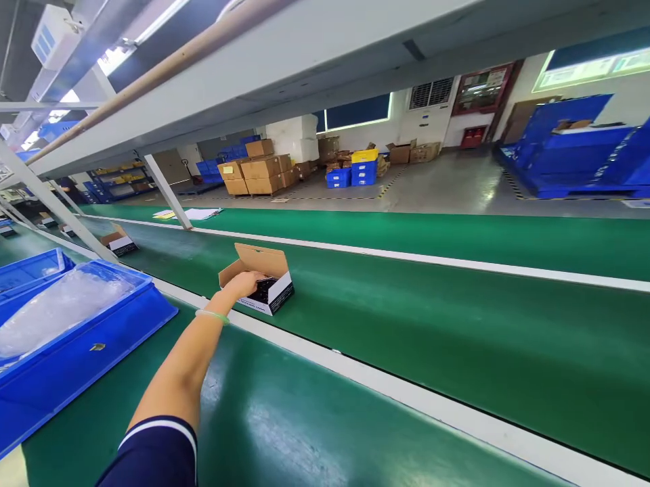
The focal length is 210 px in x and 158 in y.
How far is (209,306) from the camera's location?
390 mm

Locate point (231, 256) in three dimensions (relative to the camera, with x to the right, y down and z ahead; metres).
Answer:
(-0.364, 0.071, 0.786)

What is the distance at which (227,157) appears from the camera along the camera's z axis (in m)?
4.59

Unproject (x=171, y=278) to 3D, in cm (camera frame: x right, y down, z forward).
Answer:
(-54.3, 17.2, 65.1)

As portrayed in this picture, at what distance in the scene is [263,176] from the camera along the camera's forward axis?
347.6 centimetres

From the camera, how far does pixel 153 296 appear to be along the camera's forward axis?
421 millimetres

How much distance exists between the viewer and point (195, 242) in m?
0.91

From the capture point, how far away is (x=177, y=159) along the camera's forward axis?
6.43 m

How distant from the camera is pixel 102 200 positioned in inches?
221.67

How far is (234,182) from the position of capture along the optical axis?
3517 mm

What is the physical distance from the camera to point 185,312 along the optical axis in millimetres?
510
